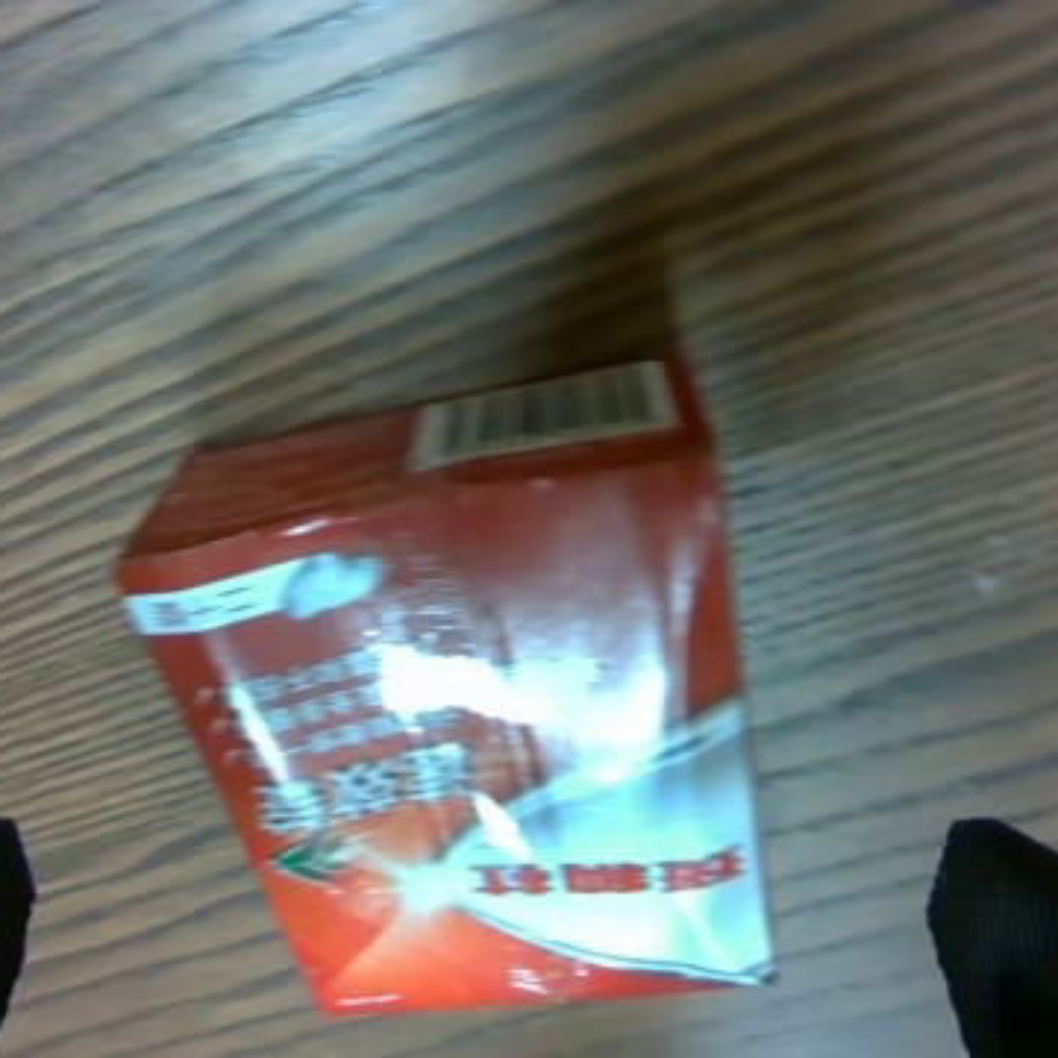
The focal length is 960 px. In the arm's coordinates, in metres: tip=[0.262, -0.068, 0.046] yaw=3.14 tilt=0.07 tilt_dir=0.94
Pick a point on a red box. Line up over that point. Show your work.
Red box: at (451, 706)
Spot straight below the gripper: (476, 708)
Gap right in the picture ≈ -0.003 m
Gap up in the picture ≈ 0.000 m
Picture right, in the arm's axes = (cos(yaw), sin(yaw)) = (cos(3.14), sin(3.14)) = (-1.000, 0.002)
Picture up, in the arm's axes = (-sin(yaw), cos(yaw)) = (-0.002, -1.000)
Move = gap right * picture right + gap up * picture up = -0.003 * (-1.000, 0.002) + 0.000 * (-0.002, -1.000) = (0.003, 0.000) m
Target = tip + move = (0.262, -0.068) + (0.003, 0.000) = (0.265, -0.068) m
Distance to move = sqrt(0.003^2 + 0.000^2) = 0.003 m
Lined up already (within 0.02 m)? 0.003 < 0.02, so yes
